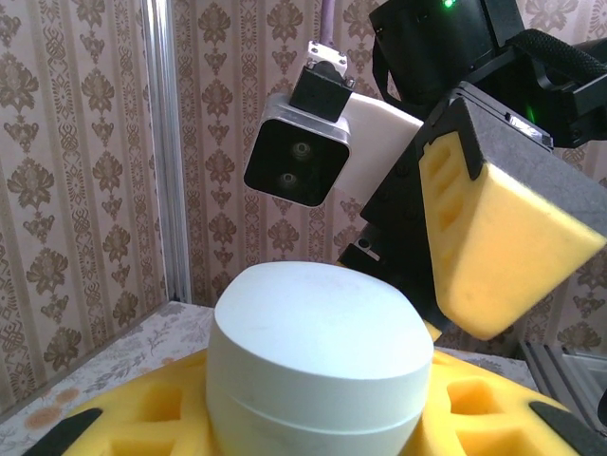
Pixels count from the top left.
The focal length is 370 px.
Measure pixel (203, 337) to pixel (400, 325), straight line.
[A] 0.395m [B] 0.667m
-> [B] 0.667m
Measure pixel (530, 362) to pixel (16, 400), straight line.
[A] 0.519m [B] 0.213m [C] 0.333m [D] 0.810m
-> [D] 0.810m
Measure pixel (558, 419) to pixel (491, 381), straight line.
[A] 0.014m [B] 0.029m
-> [A] 0.014m
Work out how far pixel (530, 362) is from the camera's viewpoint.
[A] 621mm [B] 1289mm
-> [A] 621mm
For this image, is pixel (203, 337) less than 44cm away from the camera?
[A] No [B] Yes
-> [A] No
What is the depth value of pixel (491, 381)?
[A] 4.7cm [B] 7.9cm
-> [B] 7.9cm
